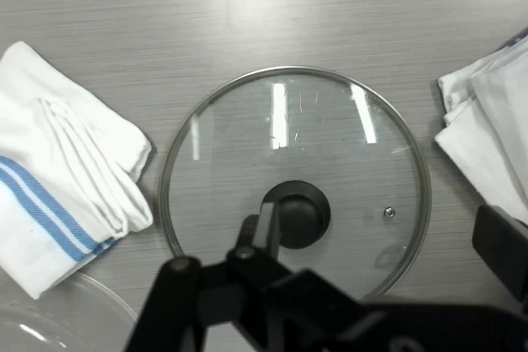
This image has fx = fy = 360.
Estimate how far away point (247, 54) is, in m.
0.310
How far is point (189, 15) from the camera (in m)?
0.304
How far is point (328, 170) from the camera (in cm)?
33.0
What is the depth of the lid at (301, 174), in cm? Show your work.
Physical size ≈ 24.4 cm
Edges: (170, 146), (430, 202)
Apparent size = sqrt((430 - 170)^2 + (202 - 146)^2) = 266 px
Depth = focal length * physical size / apparent size = 360 * 24.4 / 266 = 33.0 cm
